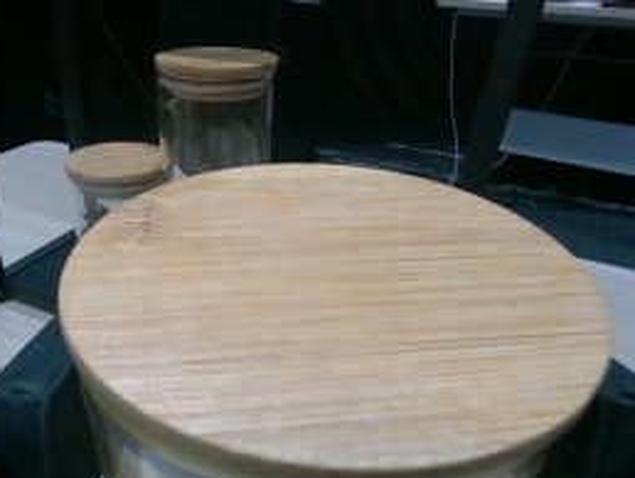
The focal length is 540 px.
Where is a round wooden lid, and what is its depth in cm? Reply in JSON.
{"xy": [335, 328], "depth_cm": 6.5}
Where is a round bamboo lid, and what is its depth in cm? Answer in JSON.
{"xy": [205, 65], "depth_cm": 26.6}
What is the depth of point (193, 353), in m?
0.061
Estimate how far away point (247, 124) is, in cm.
29.0
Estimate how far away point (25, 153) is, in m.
0.639
